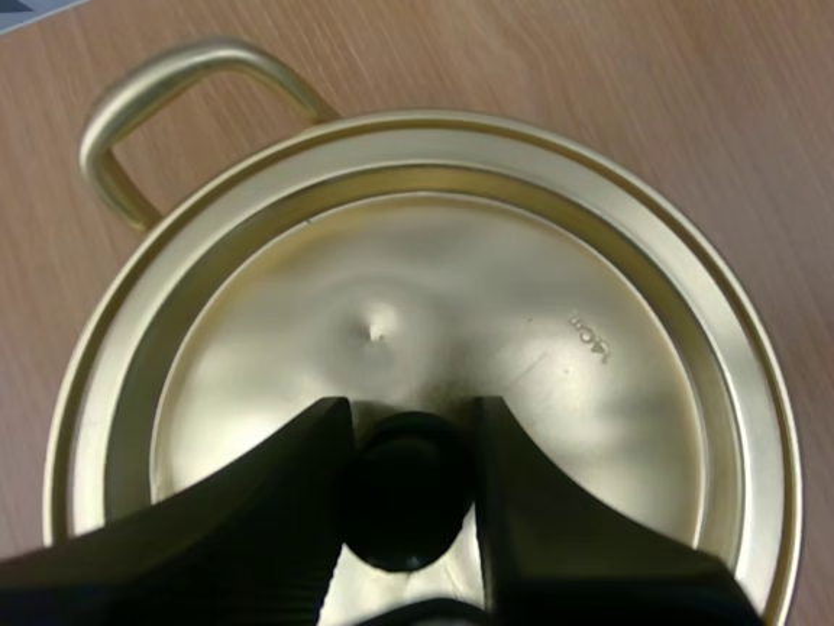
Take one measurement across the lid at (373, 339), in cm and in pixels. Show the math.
Physical size ≈ 15.8 cm
Opposite edges: (99, 308), (782, 386)
Apparent size = √((782 − 99)² + (386 − 308)²) = 687 px
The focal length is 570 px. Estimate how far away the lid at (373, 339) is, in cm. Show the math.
Depth = focal length × physical size / apparent size = 570 × 15.8 / 687 = 13.1 cm
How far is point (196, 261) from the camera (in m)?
0.133
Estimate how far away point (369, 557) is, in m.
0.113
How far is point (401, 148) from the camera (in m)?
0.132
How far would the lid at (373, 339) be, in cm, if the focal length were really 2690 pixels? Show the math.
Depth = focal length × physical size / apparent size = 2690 × 15.8 / 687 = 61.9 cm
